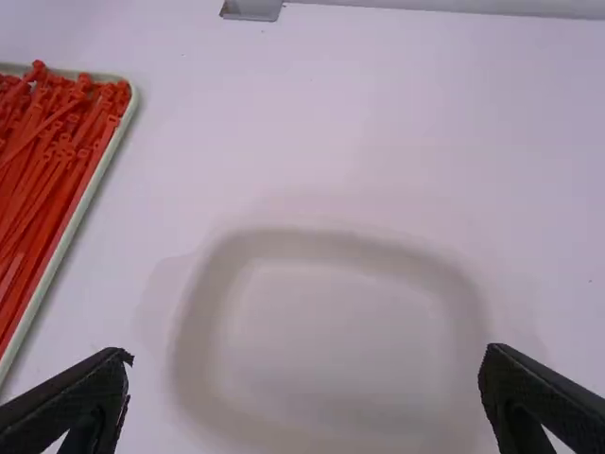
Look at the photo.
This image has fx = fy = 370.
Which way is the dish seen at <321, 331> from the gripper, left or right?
right

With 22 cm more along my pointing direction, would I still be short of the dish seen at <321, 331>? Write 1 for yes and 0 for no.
0

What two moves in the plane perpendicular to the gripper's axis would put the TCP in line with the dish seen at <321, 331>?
right: 1.1 cm and down: 9.9 cm

